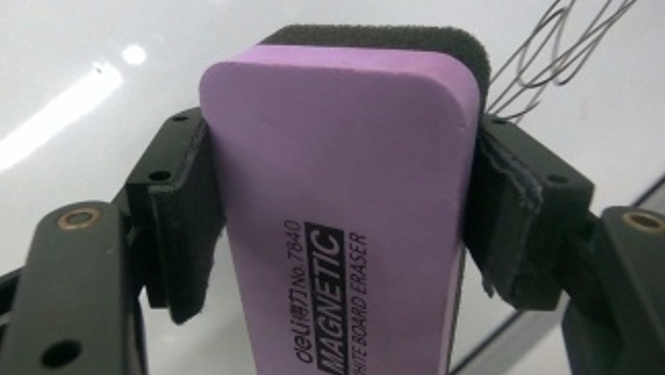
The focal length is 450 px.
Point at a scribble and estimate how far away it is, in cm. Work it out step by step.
Position in the image: (536, 75)
Opposite edges: (553, 5), (598, 45)
Size in the image = √((598 - 553)² + (45 - 5)²) = 60 px
Actual size ≈ 2.4 cm
Depth = focal length × actual size / size in the image = 450 × 2.4 / 60 = 18.0 cm
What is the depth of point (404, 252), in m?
0.082
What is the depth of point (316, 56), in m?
0.082
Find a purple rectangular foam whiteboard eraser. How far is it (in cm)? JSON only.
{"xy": [340, 124], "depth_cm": 7.9}
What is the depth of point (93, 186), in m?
0.152
